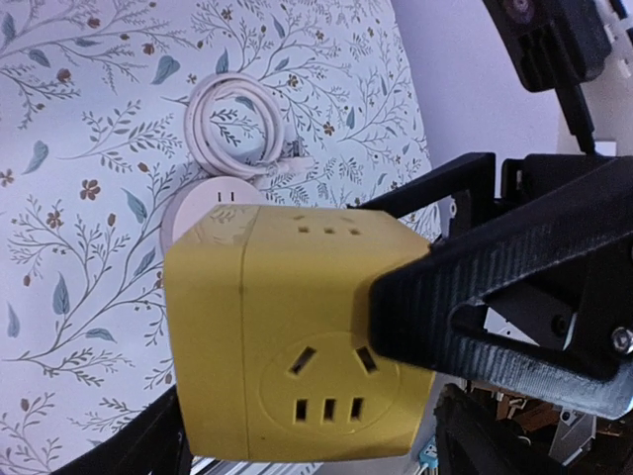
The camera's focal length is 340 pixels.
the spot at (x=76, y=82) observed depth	19.8 cm
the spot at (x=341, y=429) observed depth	6.9 cm
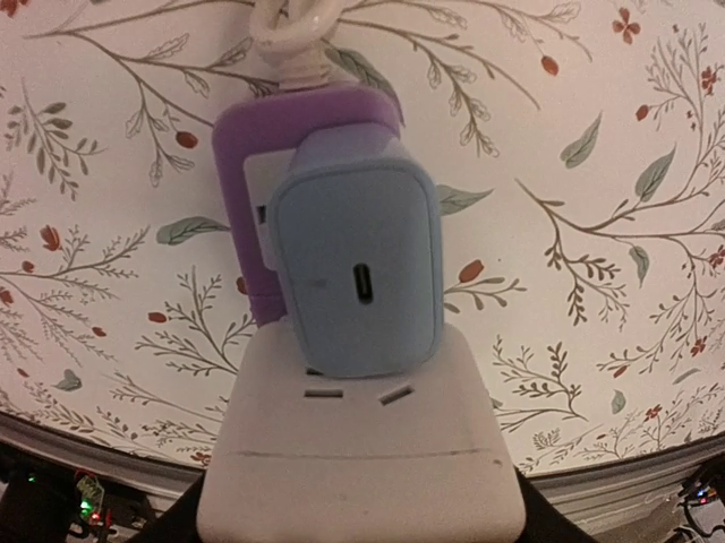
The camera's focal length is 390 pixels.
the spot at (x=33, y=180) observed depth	11.7 cm
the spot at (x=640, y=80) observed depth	11.4 cm
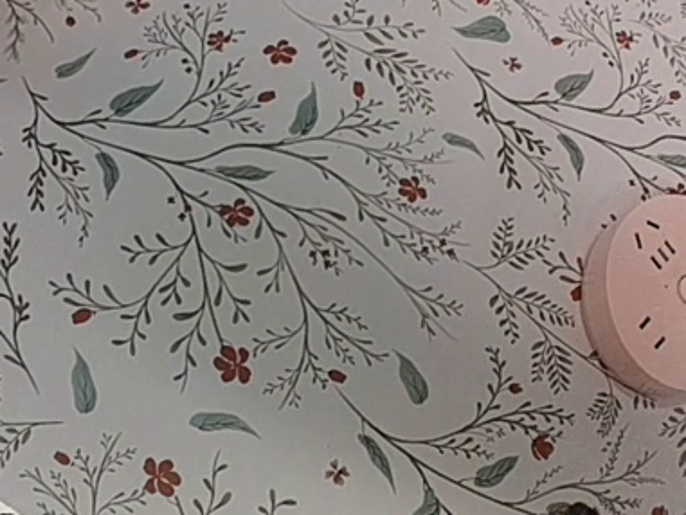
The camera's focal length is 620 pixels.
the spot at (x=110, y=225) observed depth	29.1 cm
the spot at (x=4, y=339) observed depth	27.2 cm
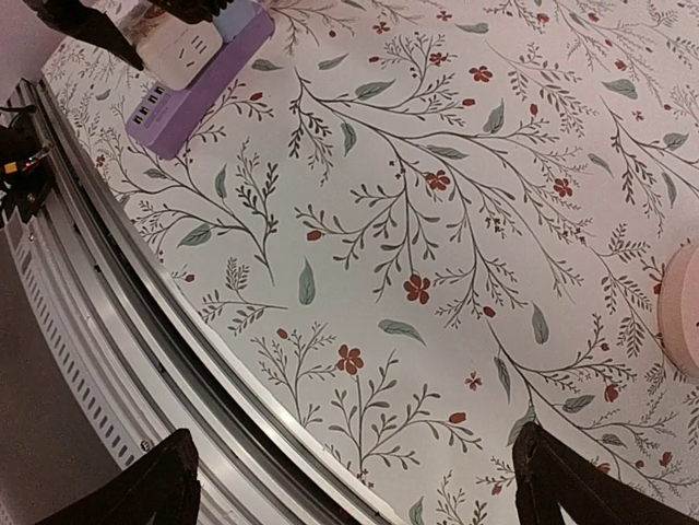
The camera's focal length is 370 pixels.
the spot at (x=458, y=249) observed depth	23.3 cm
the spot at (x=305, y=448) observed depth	23.5 cm
